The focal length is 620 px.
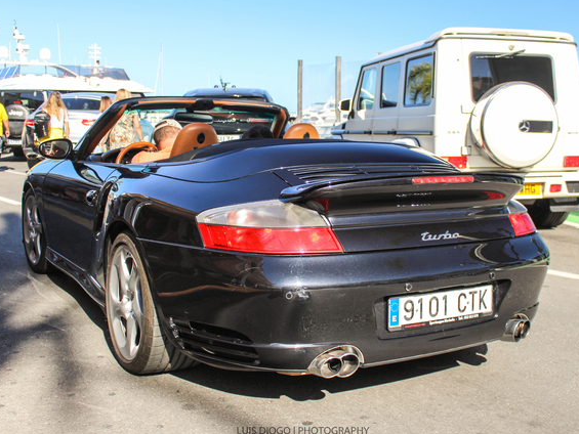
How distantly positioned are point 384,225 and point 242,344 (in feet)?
2.43

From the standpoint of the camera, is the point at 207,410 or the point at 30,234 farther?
the point at 30,234

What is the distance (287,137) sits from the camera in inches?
158

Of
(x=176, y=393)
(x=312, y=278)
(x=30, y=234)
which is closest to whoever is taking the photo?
(x=312, y=278)

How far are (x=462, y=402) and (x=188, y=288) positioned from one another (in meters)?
1.30

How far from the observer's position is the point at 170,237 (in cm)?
271

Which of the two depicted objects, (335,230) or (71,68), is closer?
(335,230)

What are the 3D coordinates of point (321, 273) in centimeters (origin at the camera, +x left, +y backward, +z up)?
(-12, -237, -22)

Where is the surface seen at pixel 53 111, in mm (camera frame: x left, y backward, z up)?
(4512, -12053, 2031)

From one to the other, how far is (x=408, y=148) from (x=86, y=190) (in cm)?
192

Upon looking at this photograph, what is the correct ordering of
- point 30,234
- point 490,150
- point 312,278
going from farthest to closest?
point 490,150
point 30,234
point 312,278

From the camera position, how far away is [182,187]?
2.84 m

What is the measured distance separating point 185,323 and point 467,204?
133 centimetres

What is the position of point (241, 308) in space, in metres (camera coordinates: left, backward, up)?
(0.19, -2.41, -0.35)

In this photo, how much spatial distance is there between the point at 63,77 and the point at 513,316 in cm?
1943

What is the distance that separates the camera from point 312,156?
308 centimetres

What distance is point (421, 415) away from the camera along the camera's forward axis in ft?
8.58

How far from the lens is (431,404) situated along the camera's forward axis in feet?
8.90

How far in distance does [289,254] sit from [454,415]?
1.01 metres

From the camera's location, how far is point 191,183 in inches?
112

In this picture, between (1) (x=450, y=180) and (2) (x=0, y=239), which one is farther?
(2) (x=0, y=239)

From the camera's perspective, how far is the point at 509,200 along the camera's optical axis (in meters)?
2.93

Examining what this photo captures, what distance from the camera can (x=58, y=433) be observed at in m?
2.48
